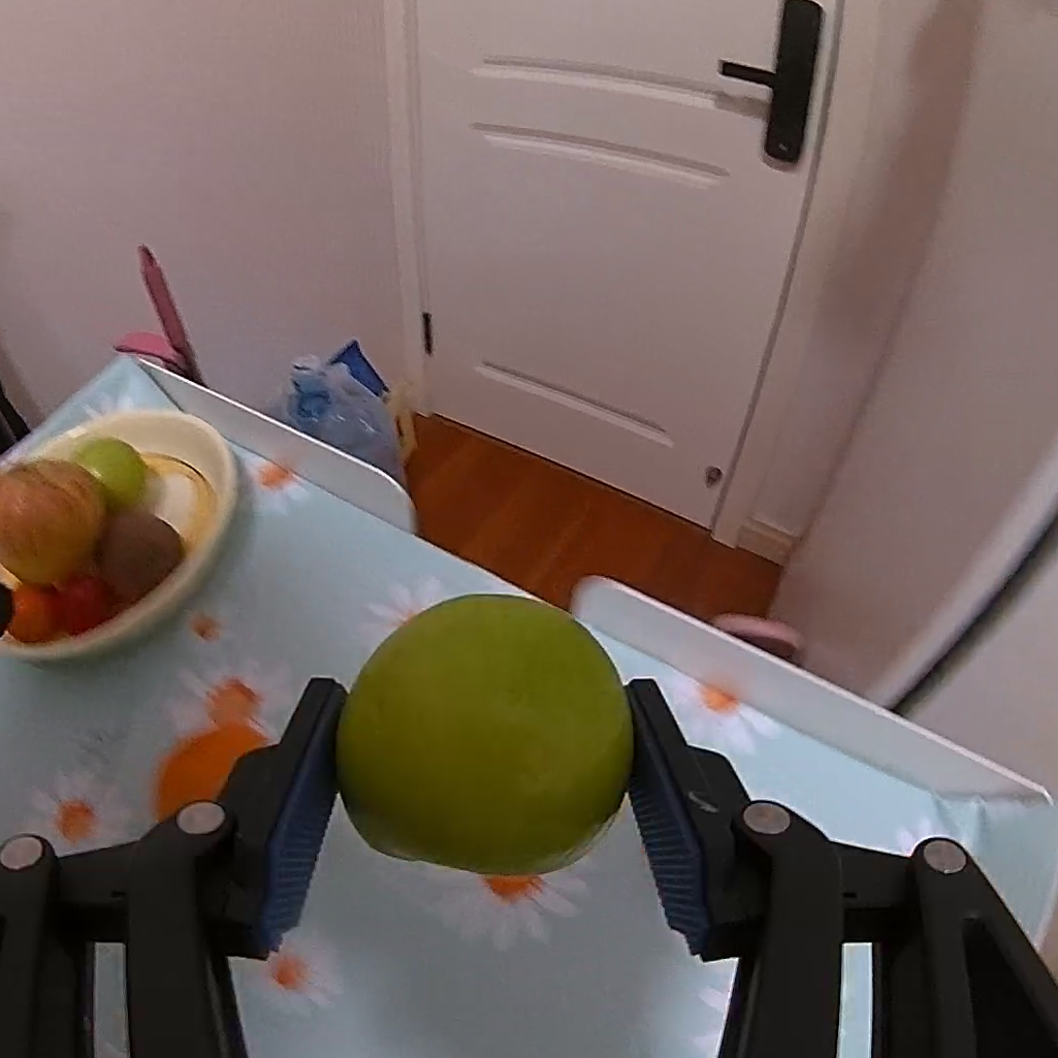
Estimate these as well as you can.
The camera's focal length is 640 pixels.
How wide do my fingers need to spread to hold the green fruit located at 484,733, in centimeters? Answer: 4.7 centimeters
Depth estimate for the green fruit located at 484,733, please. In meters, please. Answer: 0.089 meters
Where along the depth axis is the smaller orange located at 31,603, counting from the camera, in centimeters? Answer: 27.9 centimeters
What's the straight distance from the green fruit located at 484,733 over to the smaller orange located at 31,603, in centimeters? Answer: 30.7 centimeters
